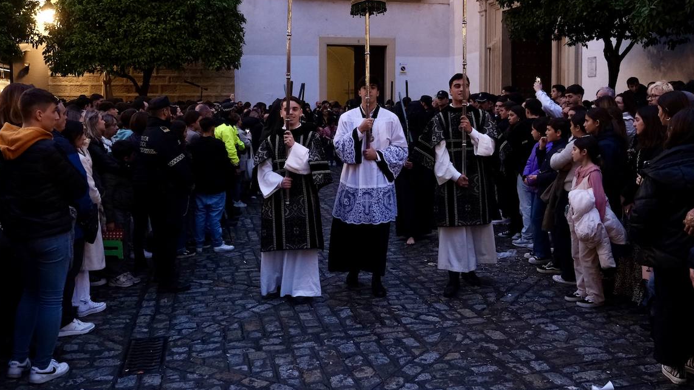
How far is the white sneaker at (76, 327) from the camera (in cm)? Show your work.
Edge pixels: (59, 329), (95, 325)
Actual size across the view ~ 25.5 cm
Size in pixels = sqrt((95 - 59)**2 + (329 - 325)**2) = 36 px
Focal length ~ 690 px
Distance = focal length * actual size / size in pixels = 690 * 25.5 / 36 = 488.8 cm
